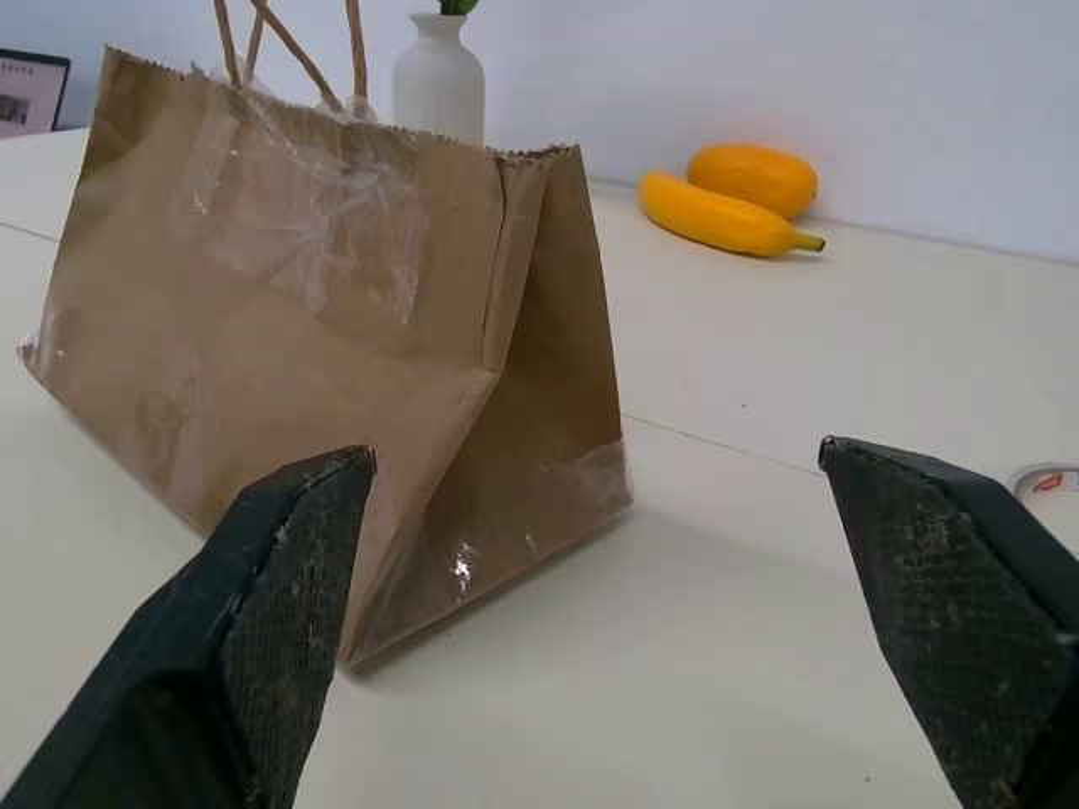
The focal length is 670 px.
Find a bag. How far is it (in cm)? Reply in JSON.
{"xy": [290, 282], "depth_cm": 19.6}
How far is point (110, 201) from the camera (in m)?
0.222
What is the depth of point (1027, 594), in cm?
6.1
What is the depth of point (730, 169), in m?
0.584
